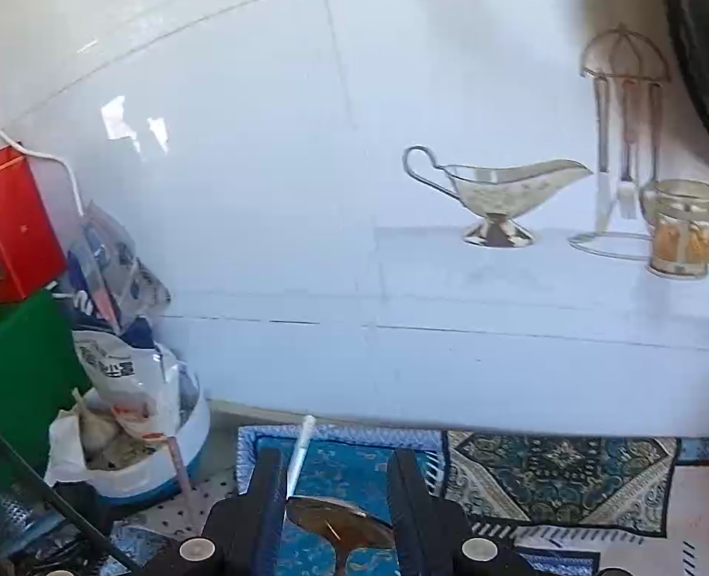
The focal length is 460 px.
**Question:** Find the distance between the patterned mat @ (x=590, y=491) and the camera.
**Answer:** It's about 15.0 inches away.

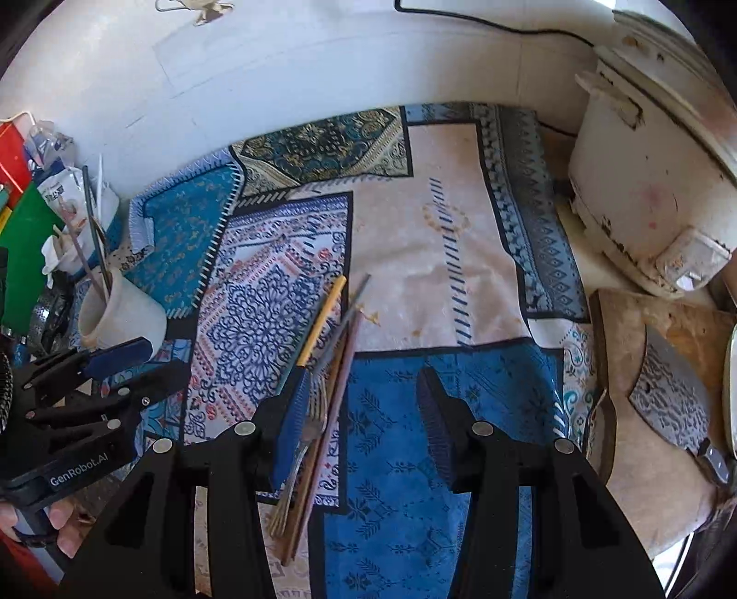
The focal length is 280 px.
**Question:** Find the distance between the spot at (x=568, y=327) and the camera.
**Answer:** It's about 8.1 inches away.

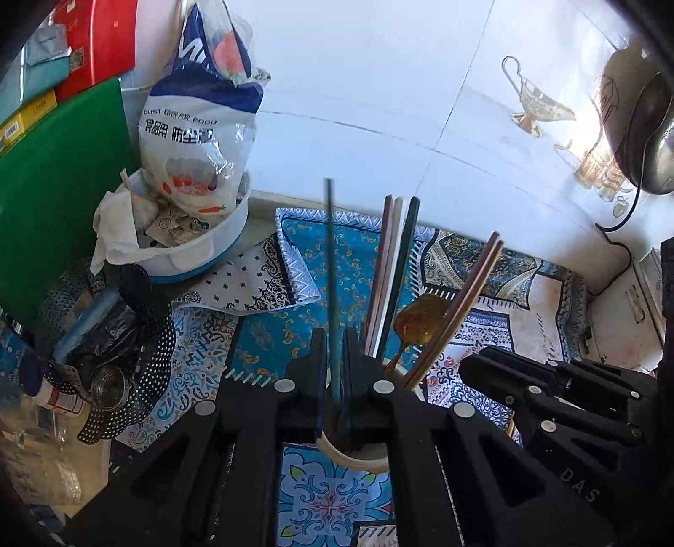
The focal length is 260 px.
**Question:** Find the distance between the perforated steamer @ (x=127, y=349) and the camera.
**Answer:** It's about 7.4 inches away.

